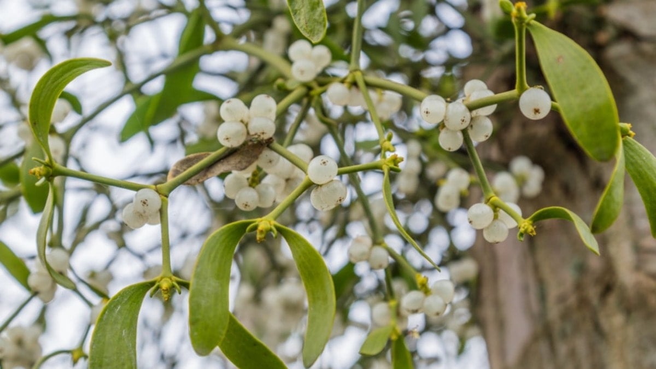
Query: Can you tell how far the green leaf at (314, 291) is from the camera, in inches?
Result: Approximately 11.6 in.
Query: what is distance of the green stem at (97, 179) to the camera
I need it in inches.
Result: About 11.6 in.
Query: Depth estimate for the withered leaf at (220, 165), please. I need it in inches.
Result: The depth is 12.5 in.
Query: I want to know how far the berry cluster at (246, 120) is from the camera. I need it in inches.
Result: Somewhere near 12.8 in.
